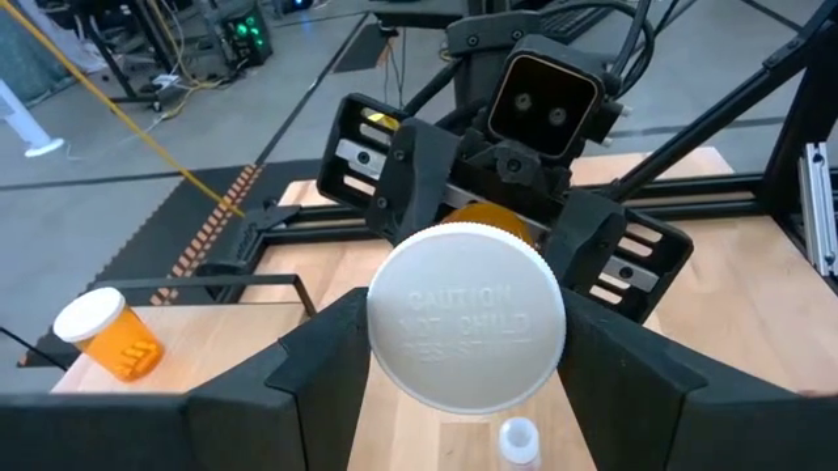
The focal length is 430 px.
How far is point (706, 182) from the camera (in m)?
0.585
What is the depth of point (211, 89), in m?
3.872
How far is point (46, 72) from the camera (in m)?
4.138
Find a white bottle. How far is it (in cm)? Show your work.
Position in the image: (519, 432)
Opposite edges: (499, 444), (538, 444)
Apparent size = 538 - 499 = 39 px
True size ≈ 3.1 cm
Depth = focal length · true size / apparent size = 430 · 3.1 / 39 = 34.2 cm
